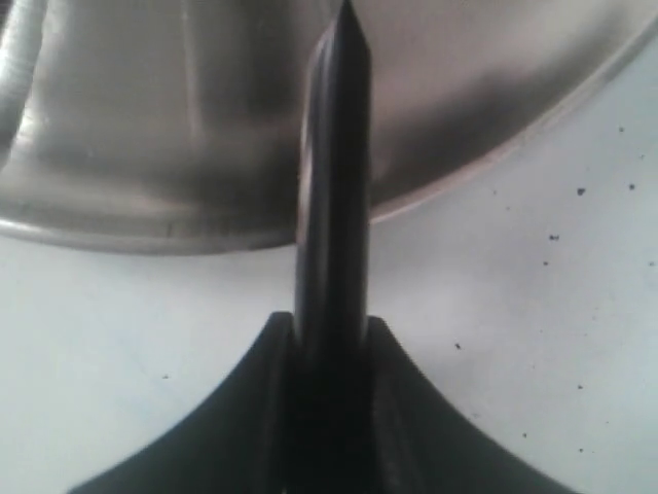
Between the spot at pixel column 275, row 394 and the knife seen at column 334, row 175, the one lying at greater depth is the knife seen at column 334, row 175.
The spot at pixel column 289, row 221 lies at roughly 121 millimetres from the camera.
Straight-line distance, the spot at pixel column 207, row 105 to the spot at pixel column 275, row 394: 68 millimetres.
